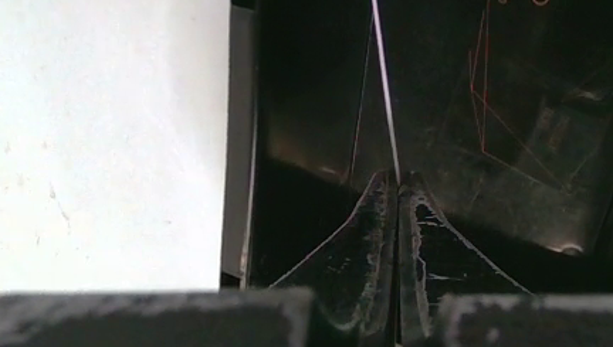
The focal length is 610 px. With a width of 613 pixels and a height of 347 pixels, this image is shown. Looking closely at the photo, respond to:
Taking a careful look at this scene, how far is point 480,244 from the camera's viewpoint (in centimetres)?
23.5

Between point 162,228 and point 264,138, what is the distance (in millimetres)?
164

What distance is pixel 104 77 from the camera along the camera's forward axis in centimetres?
28.9

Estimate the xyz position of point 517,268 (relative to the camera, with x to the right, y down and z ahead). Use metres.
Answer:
(0.082, 0.037, 0.232)

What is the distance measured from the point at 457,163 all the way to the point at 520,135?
0.027 m

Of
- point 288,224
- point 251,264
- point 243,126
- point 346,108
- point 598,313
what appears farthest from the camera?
point 346,108

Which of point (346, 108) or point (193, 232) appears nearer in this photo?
point (346, 108)

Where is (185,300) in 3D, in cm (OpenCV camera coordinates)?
(-0.6, 0.7, 3.6)

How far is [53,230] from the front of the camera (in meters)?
0.355

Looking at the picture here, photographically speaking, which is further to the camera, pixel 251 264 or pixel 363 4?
pixel 363 4

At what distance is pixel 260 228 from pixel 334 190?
70 millimetres

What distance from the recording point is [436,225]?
10.5 cm

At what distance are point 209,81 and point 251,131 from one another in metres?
0.108

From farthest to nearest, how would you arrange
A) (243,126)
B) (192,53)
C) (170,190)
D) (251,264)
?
(170,190) > (192,53) > (251,264) > (243,126)

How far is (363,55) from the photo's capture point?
0.725 ft

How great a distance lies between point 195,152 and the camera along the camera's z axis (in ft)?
0.933

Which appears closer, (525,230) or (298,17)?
(298,17)

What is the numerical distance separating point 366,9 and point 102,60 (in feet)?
0.440

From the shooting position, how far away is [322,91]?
20.5cm

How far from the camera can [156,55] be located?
0.270 meters

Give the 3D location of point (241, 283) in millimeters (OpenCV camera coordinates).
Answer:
(-18, 32, 190)

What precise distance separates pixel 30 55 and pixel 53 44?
0.017m

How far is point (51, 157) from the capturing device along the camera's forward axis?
0.329 metres
